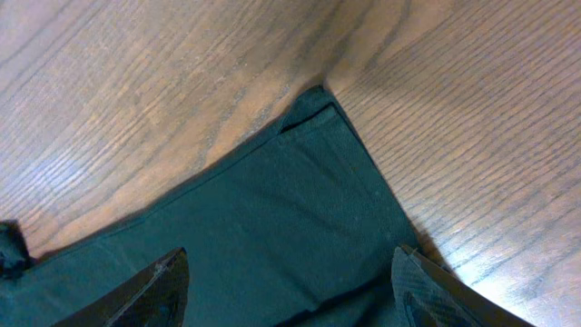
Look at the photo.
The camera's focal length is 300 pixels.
forward end effector travel left to the black fabric located at (287, 222) = 11.5cm
